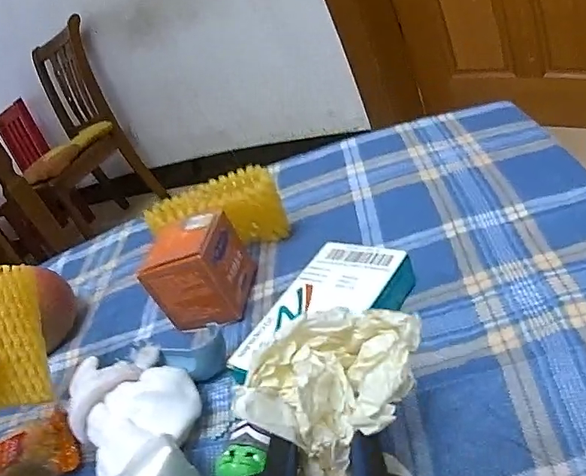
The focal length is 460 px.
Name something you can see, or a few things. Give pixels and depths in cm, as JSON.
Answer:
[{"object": "orange box", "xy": [195, 276], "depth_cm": 23.4}, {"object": "white tissue wad", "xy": [140, 403], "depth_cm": 19.0}, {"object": "teal-and-white carton", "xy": [342, 284], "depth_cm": 21.3}, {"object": "crumpled cream paper", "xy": [342, 374], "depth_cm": 12.1}]

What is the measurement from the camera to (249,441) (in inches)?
6.46

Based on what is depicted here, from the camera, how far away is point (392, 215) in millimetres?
278

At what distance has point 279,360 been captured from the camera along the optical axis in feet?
0.399

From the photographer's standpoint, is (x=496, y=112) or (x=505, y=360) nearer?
(x=505, y=360)

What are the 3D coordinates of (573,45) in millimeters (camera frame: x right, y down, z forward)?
(815, -626, 1121)

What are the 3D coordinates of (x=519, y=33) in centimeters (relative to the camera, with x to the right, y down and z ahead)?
(66.6, -66.1, 119.7)

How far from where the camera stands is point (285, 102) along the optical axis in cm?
151.1

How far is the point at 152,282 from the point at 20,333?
0.078 metres

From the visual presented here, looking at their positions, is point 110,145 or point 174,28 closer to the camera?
point 174,28

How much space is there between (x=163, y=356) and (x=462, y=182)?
0.686 ft

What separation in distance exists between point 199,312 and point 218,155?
1.612 m

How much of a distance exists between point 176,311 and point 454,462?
6.64 inches

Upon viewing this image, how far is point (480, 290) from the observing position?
0.201m

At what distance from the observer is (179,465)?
153mm

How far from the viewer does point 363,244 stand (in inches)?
10.44

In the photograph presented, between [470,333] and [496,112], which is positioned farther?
[496,112]

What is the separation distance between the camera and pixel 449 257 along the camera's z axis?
0.749 ft
